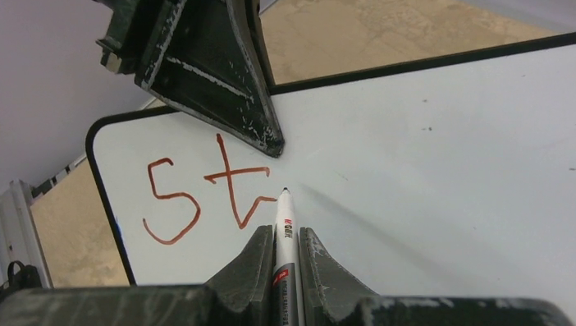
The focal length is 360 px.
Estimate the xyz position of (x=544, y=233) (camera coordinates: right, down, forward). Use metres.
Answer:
(0.119, 0.033, 0.161)

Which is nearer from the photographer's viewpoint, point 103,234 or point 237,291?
point 237,291

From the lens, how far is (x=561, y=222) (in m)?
0.158

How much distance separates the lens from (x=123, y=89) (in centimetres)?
64.9

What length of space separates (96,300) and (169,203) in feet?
0.684

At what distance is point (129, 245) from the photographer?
9.54 inches

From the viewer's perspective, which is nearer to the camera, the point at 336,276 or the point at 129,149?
the point at 336,276

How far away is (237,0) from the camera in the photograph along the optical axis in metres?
0.174

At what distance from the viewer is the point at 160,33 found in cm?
17.7

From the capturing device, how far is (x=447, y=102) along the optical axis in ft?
0.562

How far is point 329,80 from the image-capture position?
0.188 m

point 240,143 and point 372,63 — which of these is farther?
point 372,63

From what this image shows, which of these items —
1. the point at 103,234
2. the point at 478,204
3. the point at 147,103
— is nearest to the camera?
the point at 478,204

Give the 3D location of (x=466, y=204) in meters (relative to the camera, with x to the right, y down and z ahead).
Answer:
(0.088, 0.020, 0.172)

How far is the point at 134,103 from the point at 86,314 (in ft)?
2.346

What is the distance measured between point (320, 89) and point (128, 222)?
0.157 metres

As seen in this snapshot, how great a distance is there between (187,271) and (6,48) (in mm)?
498

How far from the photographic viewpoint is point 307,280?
0.089 m

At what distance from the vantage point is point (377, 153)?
0.183 metres

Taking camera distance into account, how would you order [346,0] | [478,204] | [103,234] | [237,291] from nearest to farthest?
[237,291] < [478,204] < [103,234] < [346,0]

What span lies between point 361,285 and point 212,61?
0.479 ft

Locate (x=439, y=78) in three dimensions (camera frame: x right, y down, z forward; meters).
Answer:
(0.073, -0.041, 0.171)

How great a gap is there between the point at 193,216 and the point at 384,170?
12.3 centimetres
